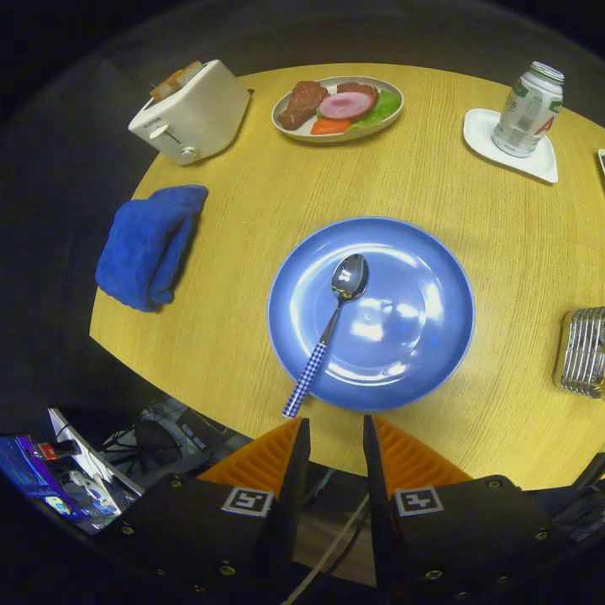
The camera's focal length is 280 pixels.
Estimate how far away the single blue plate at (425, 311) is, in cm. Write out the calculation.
Real size ≈ 20.6 cm
Opposite edges: (267, 315), (474, 315)
Apparent size = 474 - 267 = 207 px
Distance from the camera = focal length × real size / apparent size = 280 × 20.6 / 207 = 27.9 cm
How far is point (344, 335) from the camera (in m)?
0.281
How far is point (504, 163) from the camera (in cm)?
26.2
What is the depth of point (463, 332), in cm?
24.7
